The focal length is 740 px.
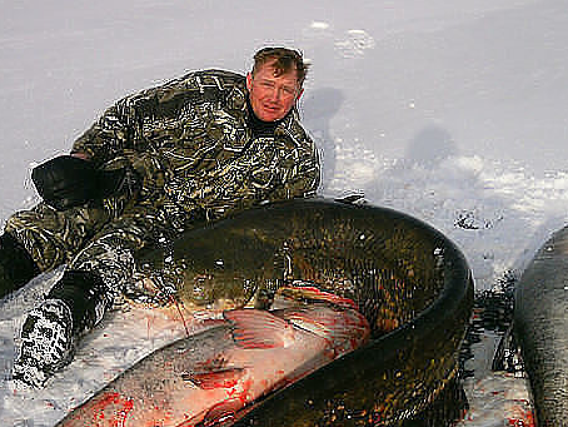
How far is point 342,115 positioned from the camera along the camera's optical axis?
21.4 feet

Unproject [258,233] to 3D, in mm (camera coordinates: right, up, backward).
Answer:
(-134, -104, -3854)

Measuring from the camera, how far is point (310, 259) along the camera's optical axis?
385 centimetres

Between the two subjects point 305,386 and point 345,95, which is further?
point 345,95

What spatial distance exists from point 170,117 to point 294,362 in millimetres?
2009

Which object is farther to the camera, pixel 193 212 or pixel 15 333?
pixel 193 212

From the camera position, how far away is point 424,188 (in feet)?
17.2

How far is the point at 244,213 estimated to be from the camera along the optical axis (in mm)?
3948

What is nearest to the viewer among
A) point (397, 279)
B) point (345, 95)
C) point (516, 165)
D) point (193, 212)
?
point (397, 279)

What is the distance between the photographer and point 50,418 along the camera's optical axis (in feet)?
10.2

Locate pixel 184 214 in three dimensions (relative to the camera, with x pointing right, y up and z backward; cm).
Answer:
(-58, -1, -435)

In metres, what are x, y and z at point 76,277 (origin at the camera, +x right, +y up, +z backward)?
(-1.04, -0.32, -3.70)

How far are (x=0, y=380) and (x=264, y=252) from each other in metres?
1.38

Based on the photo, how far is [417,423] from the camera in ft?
9.55

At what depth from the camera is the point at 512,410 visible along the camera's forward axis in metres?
3.21

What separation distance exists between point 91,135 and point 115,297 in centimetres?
118

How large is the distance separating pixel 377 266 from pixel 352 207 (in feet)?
1.20

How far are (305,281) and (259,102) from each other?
3.65 feet

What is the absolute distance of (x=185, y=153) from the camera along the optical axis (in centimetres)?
444

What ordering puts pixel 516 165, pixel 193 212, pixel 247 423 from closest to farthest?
1. pixel 247 423
2. pixel 193 212
3. pixel 516 165

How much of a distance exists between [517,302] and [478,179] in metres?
1.93

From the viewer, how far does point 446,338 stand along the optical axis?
287cm

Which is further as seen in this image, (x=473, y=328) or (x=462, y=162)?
(x=462, y=162)
